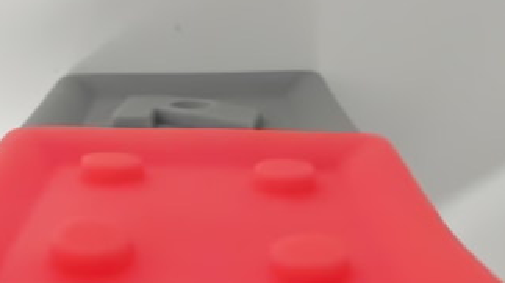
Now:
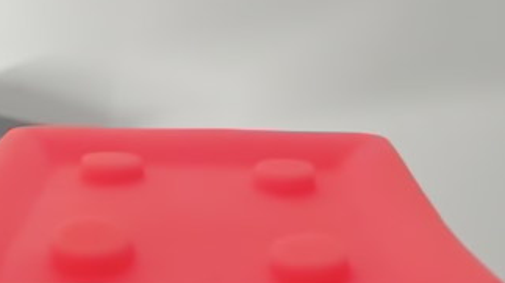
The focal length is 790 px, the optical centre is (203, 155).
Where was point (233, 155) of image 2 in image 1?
moved
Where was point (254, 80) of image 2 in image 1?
out of view
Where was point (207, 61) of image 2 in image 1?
out of view
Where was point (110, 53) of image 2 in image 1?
out of view
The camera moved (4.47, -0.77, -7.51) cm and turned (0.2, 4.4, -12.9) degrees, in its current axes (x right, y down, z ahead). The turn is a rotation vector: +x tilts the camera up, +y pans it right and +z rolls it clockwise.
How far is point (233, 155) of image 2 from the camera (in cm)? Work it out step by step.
Match in image 1: it moved, so can't triangulate
Estimated depth: about 10.0 cm
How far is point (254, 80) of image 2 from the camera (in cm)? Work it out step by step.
Match in image 1: out of view, so can't triangulate
Estimated depth: about 23.8 cm
